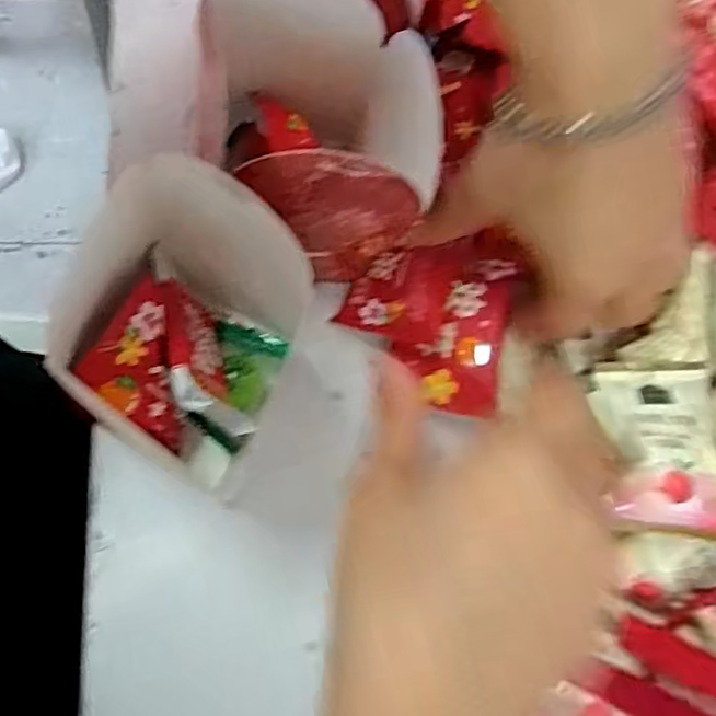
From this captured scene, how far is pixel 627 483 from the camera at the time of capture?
1.032 ft

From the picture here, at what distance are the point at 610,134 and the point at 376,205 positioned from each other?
0.08m

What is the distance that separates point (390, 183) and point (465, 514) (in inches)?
4.20

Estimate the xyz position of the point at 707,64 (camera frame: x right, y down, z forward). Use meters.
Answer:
(0.153, -0.134, 0.339)

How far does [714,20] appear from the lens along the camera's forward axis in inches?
13.39

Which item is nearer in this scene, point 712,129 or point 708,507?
point 708,507

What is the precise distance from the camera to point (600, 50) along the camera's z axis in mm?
208

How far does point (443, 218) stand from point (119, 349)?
0.14 metres

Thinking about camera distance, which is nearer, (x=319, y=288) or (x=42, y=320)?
(x=319, y=288)

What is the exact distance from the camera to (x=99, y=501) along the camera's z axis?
30.9 centimetres

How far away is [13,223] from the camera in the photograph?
1.02 m

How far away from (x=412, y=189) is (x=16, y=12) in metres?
1.16

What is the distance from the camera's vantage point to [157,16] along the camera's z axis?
0.36 m

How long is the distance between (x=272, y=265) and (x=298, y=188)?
0.095ft

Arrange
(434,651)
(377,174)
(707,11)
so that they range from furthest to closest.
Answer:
1. (707,11)
2. (377,174)
3. (434,651)

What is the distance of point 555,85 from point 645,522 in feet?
0.59

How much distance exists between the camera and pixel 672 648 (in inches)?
12.06

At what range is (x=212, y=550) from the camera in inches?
12.48

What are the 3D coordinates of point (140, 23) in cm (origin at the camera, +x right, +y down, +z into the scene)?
(-11.8, -18.2, 36.0)

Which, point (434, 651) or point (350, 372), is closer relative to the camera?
point (434, 651)

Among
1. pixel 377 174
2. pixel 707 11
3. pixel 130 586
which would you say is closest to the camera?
pixel 377 174

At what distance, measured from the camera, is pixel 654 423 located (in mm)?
317

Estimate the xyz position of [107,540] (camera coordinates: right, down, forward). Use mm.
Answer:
(-108, 77, 307)
